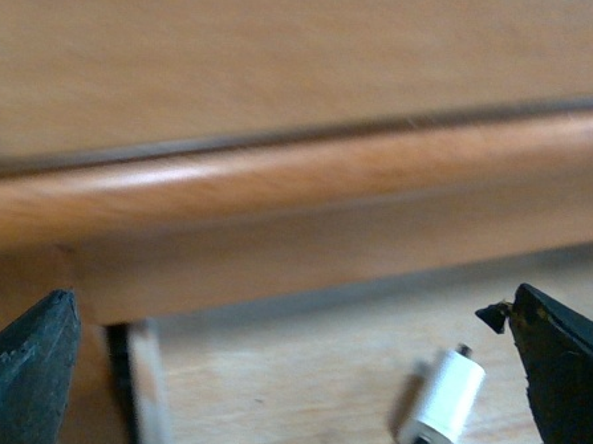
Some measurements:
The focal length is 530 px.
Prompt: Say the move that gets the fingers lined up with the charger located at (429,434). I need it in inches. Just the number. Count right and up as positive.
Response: (3.5, -6.3)

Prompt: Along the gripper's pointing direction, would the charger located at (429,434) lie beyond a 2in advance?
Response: yes

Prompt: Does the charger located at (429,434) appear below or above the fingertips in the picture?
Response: below

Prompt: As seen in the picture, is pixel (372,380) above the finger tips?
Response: no

